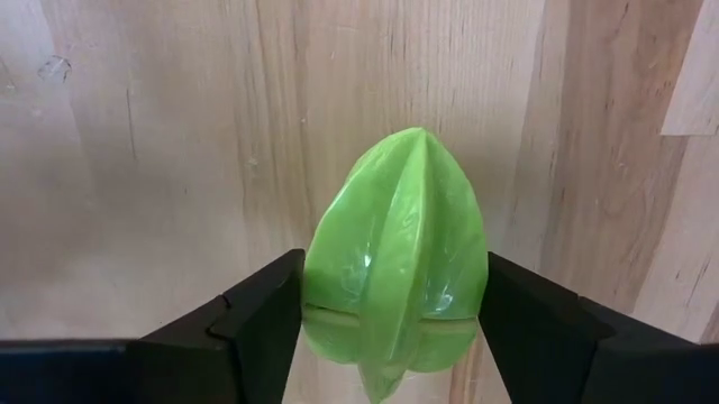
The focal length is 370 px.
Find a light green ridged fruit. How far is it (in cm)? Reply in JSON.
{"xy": [393, 290], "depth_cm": 8.2}
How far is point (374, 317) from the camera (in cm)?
8.5
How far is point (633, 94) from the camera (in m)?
0.112
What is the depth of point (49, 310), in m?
0.134
